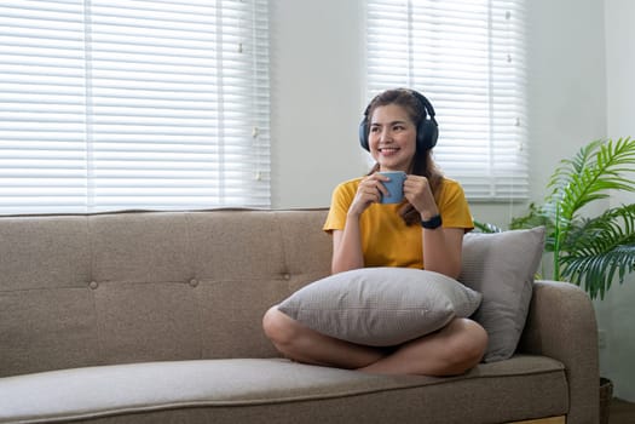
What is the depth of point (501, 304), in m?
2.21
